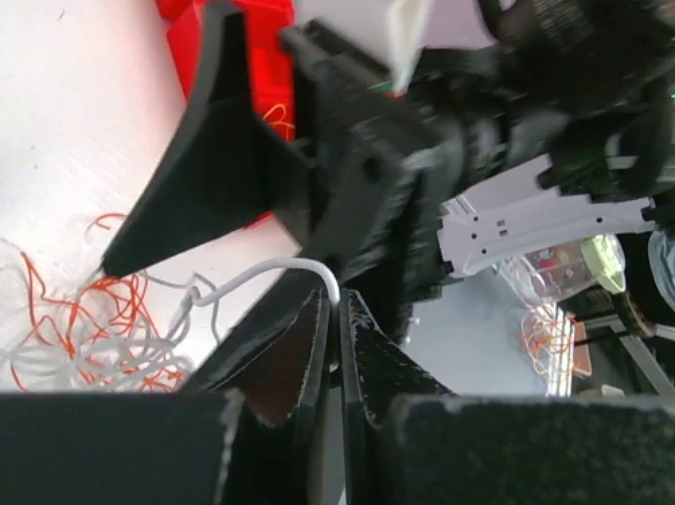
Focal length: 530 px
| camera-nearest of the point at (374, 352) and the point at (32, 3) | the point at (374, 352) |
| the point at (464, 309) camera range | 822 mm |
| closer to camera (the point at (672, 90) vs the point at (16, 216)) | the point at (672, 90) |
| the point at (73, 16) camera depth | 497 mm |
